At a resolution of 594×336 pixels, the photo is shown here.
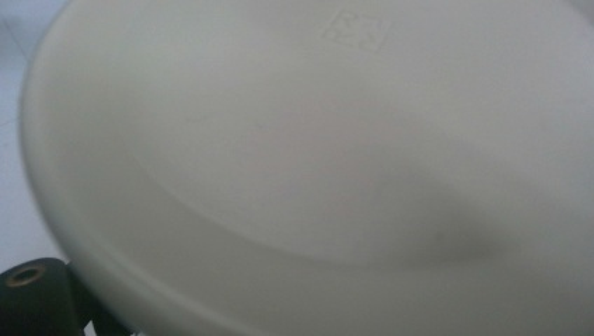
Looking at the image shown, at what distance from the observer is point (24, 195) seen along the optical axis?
0.201 m
